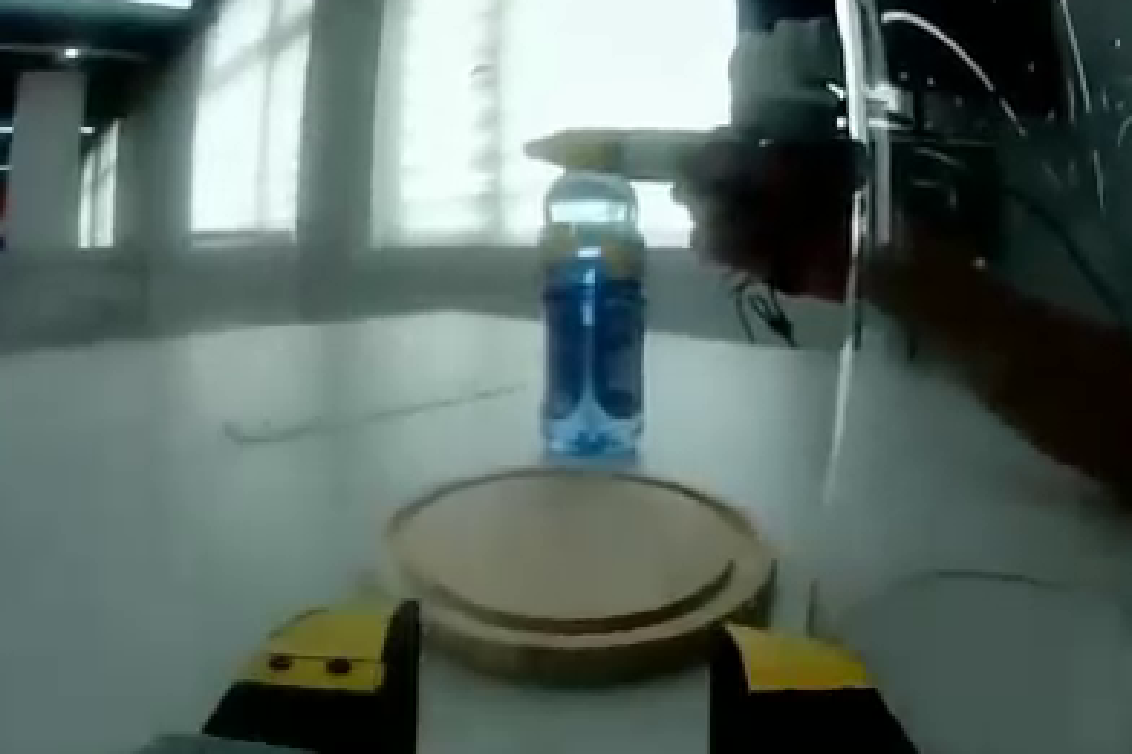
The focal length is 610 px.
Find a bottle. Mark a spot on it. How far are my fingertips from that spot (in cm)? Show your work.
Where the fingertips would meet: at (569, 587), depth ≈ 12.4 cm
Bottle: at (587, 241), depth ≈ 38.5 cm
Ahead = object depth - fingertip depth = 38.5 - 12.4 = 26.1 cm
Right of the fingertips ≈ 0.7 cm
Down from the fingertips ≈ -12.1 cm
Straight-line distance = √(ahead² + right² + down²) = √(26.1² + 0.7² + (-12.1)²) = 28.8 cm
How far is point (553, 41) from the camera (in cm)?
171.4
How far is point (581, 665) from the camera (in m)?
0.177
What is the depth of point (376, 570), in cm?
24.2
